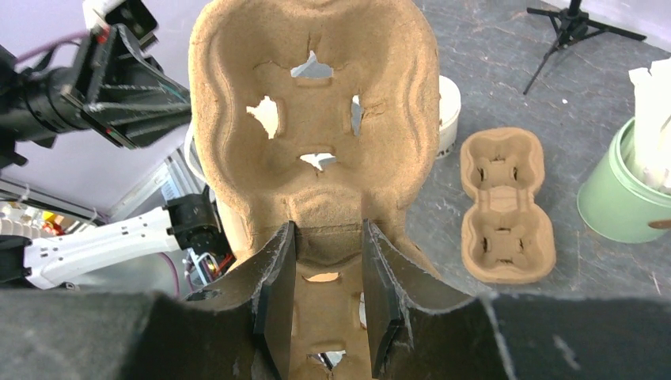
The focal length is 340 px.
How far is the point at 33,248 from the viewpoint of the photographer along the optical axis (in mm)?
487

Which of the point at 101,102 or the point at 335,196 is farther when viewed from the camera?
the point at 101,102

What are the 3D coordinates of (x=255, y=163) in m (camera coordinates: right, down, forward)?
(-0.036, -0.013, 0.157)

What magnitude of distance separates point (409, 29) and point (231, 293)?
128mm

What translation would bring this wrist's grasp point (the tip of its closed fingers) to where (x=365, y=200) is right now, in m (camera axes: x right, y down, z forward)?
(0.015, -0.013, 0.001)

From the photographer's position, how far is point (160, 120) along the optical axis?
0.299 m

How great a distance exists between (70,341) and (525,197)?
1.649 feet

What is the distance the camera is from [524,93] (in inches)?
22.64

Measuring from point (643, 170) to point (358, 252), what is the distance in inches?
13.93

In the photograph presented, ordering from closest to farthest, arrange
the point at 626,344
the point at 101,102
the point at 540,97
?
the point at 626,344 → the point at 101,102 → the point at 540,97

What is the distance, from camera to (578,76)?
0.554 meters

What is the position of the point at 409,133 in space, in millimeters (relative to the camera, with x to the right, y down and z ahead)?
(33, -26, 151)

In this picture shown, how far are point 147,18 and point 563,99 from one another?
1.971ft

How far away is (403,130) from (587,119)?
52.5 cm

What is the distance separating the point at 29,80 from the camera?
0.988 feet

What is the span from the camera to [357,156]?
0.173m

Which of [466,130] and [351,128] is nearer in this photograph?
[351,128]

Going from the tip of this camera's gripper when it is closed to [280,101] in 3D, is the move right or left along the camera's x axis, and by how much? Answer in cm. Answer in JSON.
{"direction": "left", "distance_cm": 2.4}

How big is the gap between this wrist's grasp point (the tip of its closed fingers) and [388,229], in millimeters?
26

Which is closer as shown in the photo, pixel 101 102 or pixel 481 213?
pixel 101 102

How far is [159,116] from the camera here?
0.297m

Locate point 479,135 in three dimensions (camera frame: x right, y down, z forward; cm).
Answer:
(21.2, -8.0, 49.5)

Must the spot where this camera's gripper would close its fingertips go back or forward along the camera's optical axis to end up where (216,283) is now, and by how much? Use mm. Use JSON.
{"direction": "back", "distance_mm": 66}

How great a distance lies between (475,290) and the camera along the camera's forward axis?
48.9cm

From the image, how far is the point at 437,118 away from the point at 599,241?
0.450 m

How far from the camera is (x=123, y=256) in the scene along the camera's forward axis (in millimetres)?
519

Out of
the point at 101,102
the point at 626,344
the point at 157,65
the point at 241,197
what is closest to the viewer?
the point at 626,344
